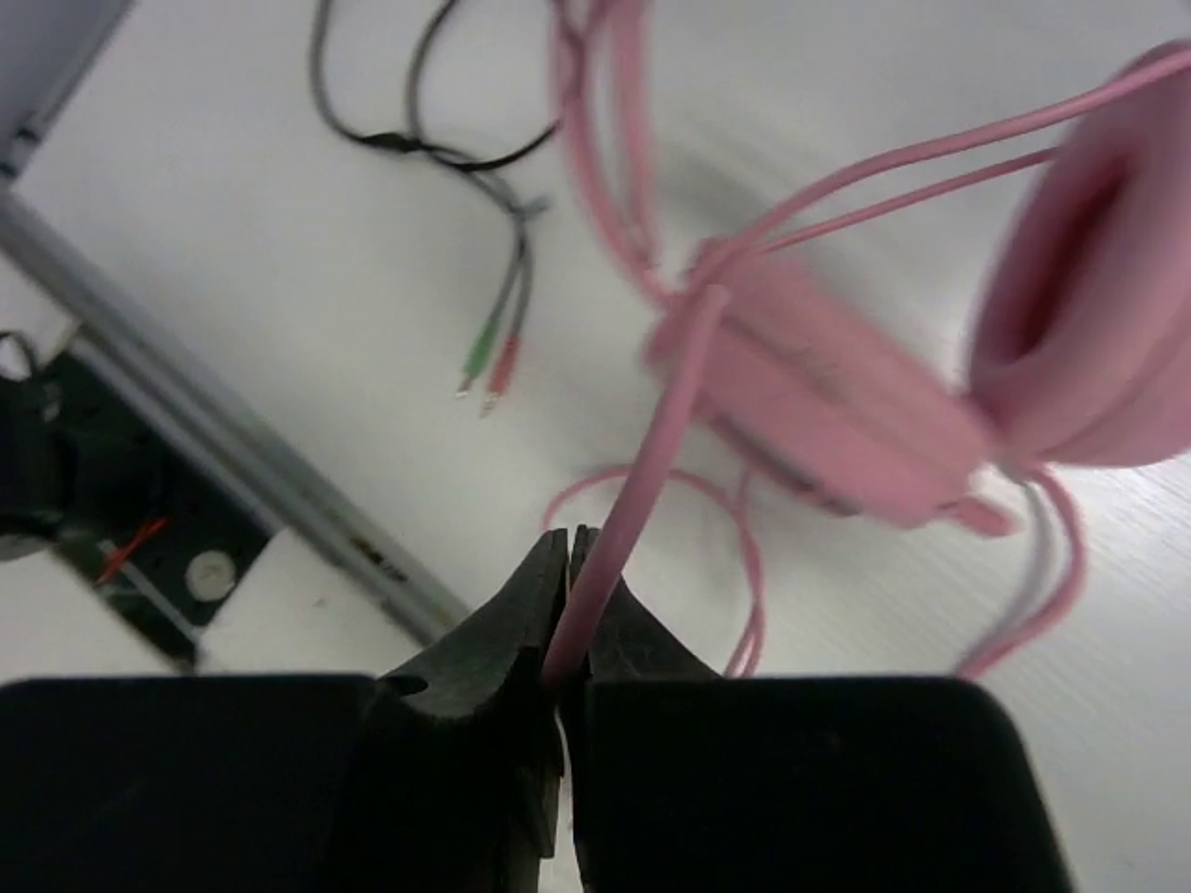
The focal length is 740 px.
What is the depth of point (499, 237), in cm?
41.1
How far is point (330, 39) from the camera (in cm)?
44.7
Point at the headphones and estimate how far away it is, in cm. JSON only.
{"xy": [829, 410], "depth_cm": 19.6}
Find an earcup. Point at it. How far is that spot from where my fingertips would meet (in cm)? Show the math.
Where the fingertips would meet: at (573, 547), depth ≈ 14.9 cm
Earcup: at (1082, 348), depth ≈ 17.8 cm
Forward = object depth - fingertip depth = 17.8 - 14.9 = 2.9 cm
Right of the fingertips ≈ 12.3 cm
Down from the fingertips ≈ -4.4 cm
Total distance = √(forward² + right² + down²) = √(2.9² + 12.3² + (-4.4)²) = 13.4 cm
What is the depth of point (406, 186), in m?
0.427
